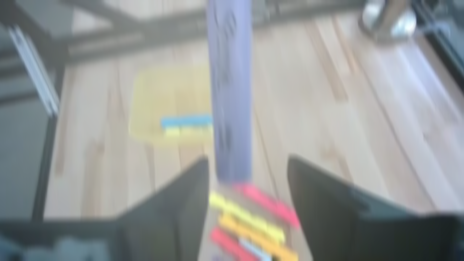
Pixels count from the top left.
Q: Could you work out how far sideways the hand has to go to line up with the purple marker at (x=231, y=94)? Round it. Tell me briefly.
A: 1 cm to the left.
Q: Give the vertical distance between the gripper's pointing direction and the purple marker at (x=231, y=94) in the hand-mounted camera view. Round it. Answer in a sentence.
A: Move 4 cm up.
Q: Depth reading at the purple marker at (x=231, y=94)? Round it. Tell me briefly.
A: Close to 9 cm.
